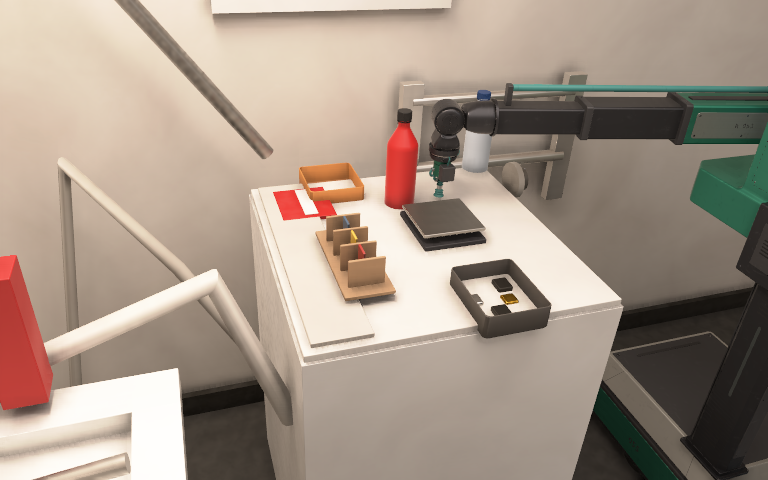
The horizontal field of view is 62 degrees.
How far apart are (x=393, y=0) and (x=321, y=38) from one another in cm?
20.0

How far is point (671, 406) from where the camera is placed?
1.815 m

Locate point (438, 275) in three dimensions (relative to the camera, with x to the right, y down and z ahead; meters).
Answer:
(0.106, 0.069, 1.241)

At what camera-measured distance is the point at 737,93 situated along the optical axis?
4.824 ft

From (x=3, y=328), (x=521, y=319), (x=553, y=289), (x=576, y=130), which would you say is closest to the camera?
(x=3, y=328)

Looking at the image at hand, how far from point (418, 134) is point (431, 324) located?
2.523ft

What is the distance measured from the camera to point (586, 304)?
118.0 cm

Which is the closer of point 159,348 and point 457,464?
point 457,464

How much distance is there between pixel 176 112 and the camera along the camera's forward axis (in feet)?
5.132

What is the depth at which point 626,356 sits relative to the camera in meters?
1.991

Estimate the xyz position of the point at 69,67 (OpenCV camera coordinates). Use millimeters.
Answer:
(-712, -390, 1439)

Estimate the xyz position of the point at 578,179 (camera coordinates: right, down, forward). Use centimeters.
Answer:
(63.5, -19.8, 207.6)

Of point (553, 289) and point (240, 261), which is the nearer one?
point (553, 289)

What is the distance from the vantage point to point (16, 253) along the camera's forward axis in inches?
63.79

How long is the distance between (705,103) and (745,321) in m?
0.508

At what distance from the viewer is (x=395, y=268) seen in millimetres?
1255

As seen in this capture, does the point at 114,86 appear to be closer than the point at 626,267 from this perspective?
Yes

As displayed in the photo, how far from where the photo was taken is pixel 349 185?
5.108ft

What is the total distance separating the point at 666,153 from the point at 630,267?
1.511ft

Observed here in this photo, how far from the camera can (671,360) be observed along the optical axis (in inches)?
78.11

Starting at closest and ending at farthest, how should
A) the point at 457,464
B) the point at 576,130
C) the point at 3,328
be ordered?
the point at 3,328
the point at 457,464
the point at 576,130

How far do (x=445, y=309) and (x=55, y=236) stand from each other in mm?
1076

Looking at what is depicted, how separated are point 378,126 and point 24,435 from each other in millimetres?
1148
